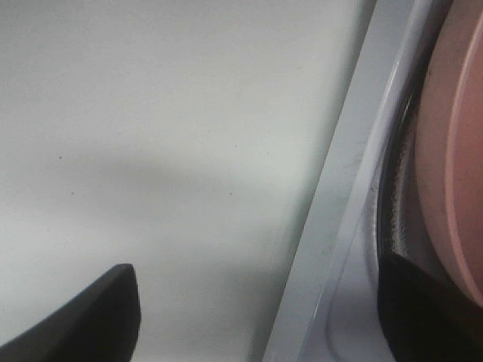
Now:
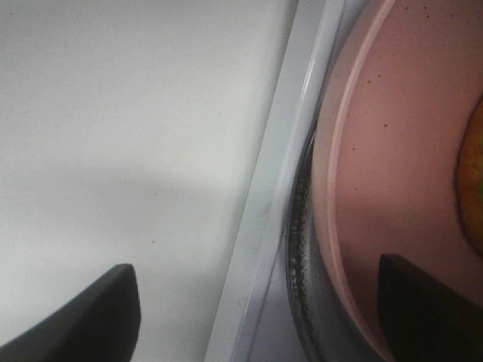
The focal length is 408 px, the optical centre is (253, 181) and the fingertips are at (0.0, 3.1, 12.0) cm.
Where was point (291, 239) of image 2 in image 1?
[383, 189]
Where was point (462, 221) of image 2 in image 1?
out of view
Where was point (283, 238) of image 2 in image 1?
[373, 188]
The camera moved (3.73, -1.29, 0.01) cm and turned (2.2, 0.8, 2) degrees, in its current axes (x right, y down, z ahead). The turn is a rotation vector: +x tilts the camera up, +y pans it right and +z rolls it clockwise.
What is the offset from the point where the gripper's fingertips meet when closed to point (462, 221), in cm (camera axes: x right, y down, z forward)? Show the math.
Match in image 1: out of view, so can't triangulate
Depth: about 18.5 cm
Right of the camera = (x - centre x) * depth / focal length = (462 - 253) * 18.5 / 408 = 9.5 cm
Down from the camera = (y - centre y) * depth / focal length = (221 - 181) * 18.5 / 408 = 1.8 cm
Offset = (right, down, depth) - fingertips = (9.5, 1.8, 18.5) - (0.0, 3.1, 12.0) = (9.5, -1.3, 6.5) cm
Is that point where the fingertips would close? no
